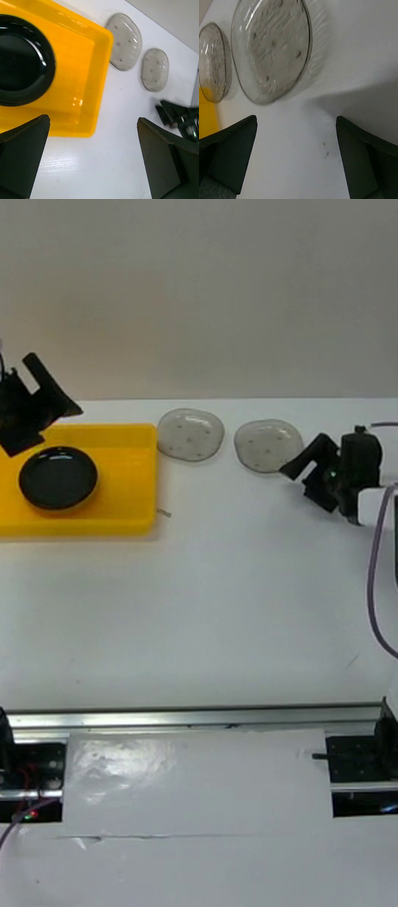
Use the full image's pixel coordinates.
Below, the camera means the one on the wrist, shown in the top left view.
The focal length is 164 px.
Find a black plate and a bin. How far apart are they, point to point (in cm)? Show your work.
Black plate: pixel (10, 60), depth ≈ 27.8 cm
Bin: pixel (78, 62), depth ≈ 39.6 cm
Difference in the image plane ≈ 10.6 cm
Depth difference = 39.6 - 27.8 = 11.8 cm
Distance = sqrt(difference in the image plane^2 + depth difference^2) = sqrt(10.6^2 + 11.8^2) = 15.9 cm
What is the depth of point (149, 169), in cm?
11.3
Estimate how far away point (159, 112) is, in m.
0.589
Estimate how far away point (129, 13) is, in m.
0.470
